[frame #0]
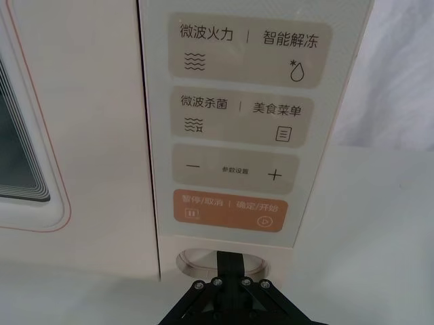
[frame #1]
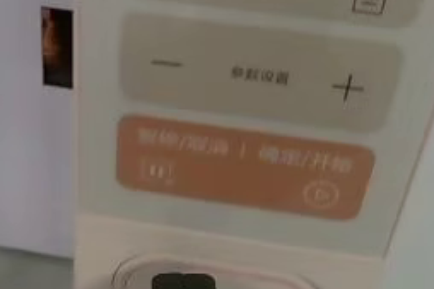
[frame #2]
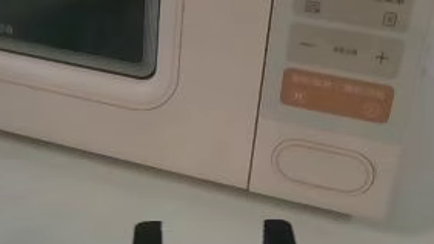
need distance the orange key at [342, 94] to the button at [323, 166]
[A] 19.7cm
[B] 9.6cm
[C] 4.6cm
C
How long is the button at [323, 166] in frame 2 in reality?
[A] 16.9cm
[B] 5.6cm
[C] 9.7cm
B
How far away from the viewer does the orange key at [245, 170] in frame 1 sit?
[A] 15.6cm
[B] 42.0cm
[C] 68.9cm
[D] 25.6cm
A
